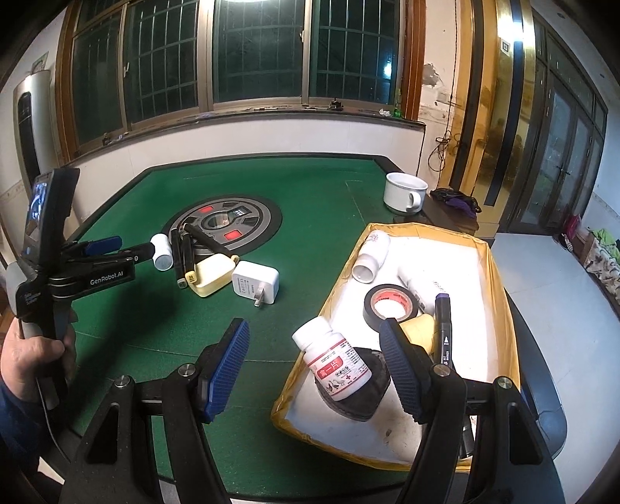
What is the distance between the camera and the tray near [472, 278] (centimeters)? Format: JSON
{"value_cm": 27.3}
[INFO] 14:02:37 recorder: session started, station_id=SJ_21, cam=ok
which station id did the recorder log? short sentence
The logged station id is SJ_21.
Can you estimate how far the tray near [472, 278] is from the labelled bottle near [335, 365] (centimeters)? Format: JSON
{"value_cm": 24.4}
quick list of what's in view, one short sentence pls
There's a green table with a white mug, a charger, pens, a tray of bottles and tape, and a couple of grippers.
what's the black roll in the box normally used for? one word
Taping
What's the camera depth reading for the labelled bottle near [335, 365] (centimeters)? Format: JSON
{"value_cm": 15.1}
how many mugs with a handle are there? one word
One
